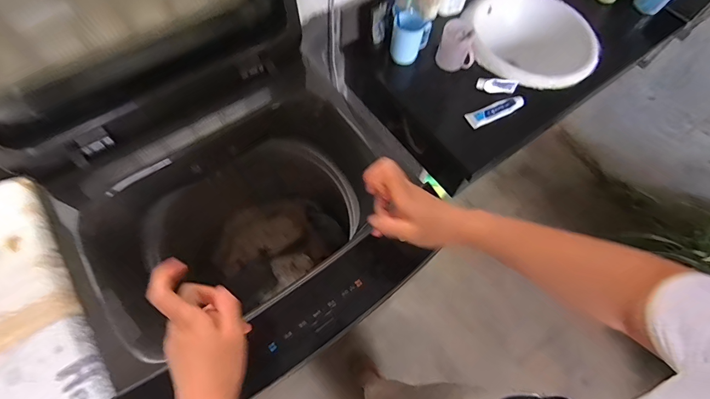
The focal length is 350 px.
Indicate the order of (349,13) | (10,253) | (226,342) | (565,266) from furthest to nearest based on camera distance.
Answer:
(349,13), (10,253), (565,266), (226,342)

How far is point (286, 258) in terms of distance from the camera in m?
1.07

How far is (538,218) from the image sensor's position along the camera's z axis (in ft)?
5.57

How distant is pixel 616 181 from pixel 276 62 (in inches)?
64.90

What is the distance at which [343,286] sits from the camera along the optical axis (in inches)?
29.10

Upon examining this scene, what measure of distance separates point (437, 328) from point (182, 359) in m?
1.23

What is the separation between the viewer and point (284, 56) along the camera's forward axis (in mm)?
699

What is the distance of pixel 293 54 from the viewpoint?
2.318ft

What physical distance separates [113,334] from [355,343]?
0.93 meters

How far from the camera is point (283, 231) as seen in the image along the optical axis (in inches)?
42.56

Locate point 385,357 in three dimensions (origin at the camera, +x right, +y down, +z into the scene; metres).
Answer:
(0.114, 0.601, 1.348)

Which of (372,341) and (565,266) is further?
(372,341)

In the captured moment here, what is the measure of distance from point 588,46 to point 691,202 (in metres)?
0.72

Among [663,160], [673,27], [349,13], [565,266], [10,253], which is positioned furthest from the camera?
[663,160]

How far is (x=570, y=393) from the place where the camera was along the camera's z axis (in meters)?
1.27

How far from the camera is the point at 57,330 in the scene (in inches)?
20.49

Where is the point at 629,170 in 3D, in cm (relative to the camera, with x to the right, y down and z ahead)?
(120.4, -12.8, 156.5)

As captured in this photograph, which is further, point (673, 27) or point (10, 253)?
point (673, 27)

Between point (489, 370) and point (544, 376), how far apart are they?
7.43 inches

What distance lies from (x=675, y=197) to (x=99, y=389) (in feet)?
5.85

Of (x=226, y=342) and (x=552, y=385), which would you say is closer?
(x=226, y=342)

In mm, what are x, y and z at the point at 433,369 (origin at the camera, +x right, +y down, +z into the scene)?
(298, 649, 1356)

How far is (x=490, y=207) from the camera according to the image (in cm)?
173.9
